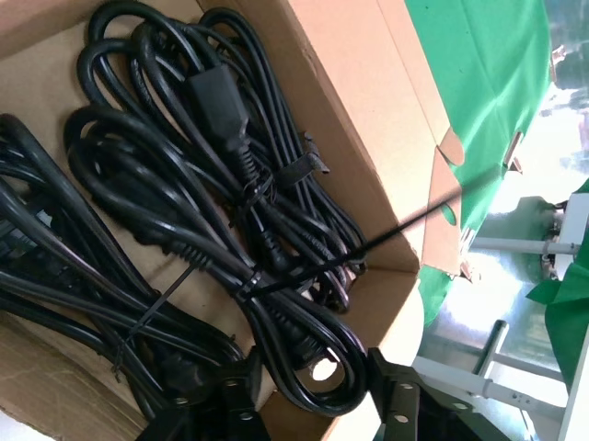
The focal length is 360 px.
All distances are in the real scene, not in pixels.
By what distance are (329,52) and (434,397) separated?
0.183 metres

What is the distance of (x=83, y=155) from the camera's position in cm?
14.0

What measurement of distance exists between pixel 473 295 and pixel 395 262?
2.146m

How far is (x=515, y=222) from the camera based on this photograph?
257.3cm

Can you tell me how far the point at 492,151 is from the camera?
19.30 inches

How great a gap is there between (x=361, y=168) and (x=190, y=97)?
111 mm

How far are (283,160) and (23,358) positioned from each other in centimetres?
16.1

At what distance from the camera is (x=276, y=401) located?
0.769 feet

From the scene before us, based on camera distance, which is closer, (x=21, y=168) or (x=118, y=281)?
(x=21, y=168)

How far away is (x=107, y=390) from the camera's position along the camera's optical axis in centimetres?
18.4

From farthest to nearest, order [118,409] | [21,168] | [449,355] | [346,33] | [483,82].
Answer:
[449,355] → [483,82] → [346,33] → [118,409] → [21,168]

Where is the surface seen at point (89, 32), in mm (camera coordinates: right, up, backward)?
(-99, 91, -171)

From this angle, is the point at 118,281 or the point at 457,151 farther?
the point at 457,151

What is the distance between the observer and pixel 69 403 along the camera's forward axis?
0.164 m

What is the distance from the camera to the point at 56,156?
0.168 m

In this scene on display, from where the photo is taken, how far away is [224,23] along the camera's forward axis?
0.195m

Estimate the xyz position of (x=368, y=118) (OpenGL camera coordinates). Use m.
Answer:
(0.047, 0.068, -0.236)

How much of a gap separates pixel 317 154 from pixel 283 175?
2.8cm

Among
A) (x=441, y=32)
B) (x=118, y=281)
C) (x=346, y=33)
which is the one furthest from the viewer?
(x=441, y=32)

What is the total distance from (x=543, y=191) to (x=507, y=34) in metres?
2.966

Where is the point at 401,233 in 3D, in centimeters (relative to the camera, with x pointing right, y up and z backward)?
(7.4, -0.8, -25.4)

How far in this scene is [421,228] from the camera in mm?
284

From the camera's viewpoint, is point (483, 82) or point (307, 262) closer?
point (307, 262)
